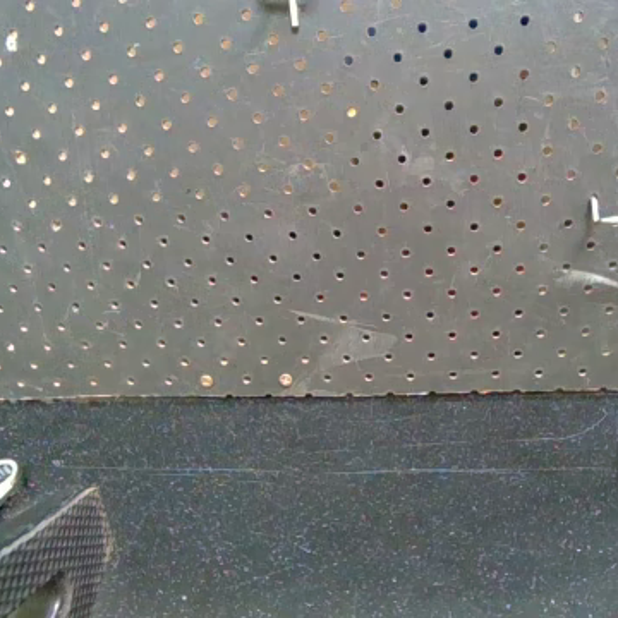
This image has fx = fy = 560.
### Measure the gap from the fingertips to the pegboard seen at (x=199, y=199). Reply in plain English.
It's 0.264 m.

